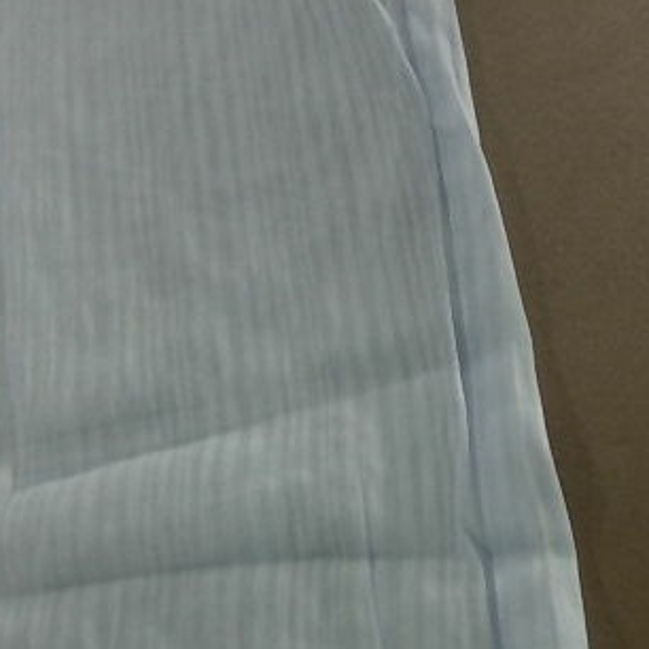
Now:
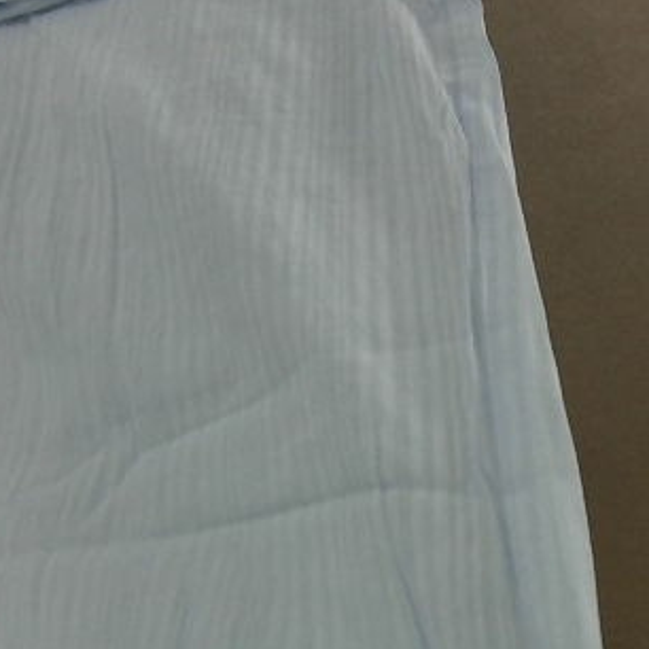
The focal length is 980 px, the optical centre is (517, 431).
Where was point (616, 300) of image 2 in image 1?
[632, 274]
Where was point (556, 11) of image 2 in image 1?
out of view
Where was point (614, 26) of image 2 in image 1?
out of view
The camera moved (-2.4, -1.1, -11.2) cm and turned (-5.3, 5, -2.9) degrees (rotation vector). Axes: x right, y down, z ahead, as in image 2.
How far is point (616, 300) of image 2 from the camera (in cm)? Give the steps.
In image 1: (632, 274)
Lens distortion: small
With the camera's turn undone = (632, 274) rotated by (5.3, -5, 2.9) degrees = (557, 185)
Shift in y = 185 - 300 = -115 px
Pixels from centre = 185 - 431 = -246 px
Depth = (focal length · move down - pixels from centre · move ahead) / shift = (980 · (-1.1) - (-246) · (-11.2)) / (-115) = (-1078 - 2755.2) / (-115) = -3833.2 / (-115) = 33.3 cm
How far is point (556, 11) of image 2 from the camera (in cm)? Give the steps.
In image 1: out of view, so can't triangulate
Depth by eye ≈ 36.2 cm
